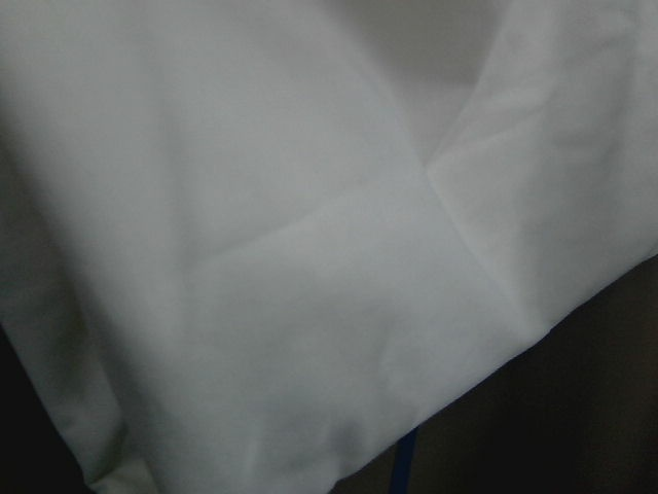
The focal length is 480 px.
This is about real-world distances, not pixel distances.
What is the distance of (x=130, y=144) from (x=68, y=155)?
1.6cm

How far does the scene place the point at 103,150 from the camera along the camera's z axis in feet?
0.430

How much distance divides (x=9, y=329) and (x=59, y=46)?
0.077 m

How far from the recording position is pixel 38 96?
0.122 metres

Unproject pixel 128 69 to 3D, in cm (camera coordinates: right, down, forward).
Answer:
(-5.6, -5.0, 13.2)

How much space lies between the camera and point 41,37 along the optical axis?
120 mm

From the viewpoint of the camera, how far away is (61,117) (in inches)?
4.92

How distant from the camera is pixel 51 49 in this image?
122 mm

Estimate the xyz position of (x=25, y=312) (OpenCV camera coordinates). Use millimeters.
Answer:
(-84, 17, 132)

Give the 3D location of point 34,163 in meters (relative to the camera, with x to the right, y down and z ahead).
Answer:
(-0.077, -0.023, 0.125)

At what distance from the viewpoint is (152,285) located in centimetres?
14.0

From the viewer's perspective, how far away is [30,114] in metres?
0.122

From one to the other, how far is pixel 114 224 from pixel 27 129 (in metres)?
0.032

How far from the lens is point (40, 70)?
121 mm

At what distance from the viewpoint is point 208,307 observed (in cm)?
14.5
